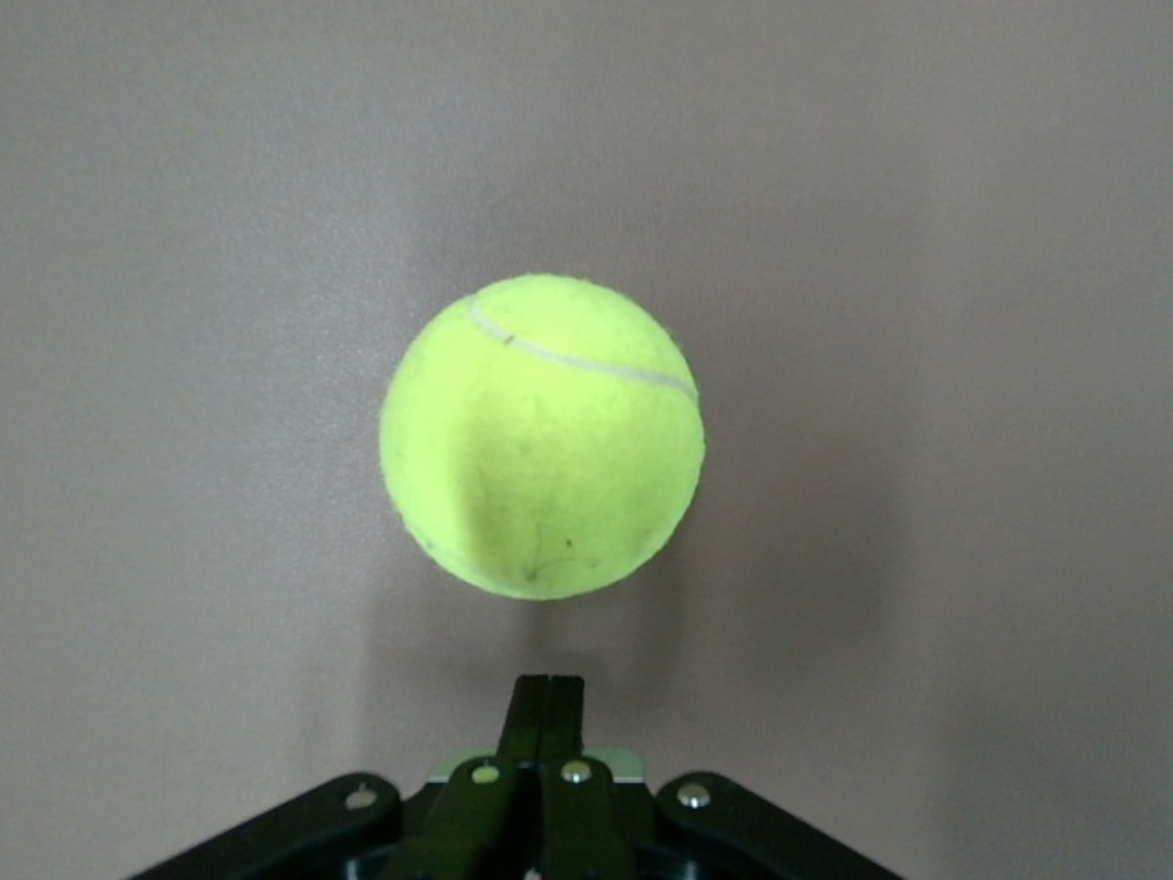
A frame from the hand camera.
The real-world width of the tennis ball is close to 6.5 cm.
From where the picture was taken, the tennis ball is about 12.6 cm away.
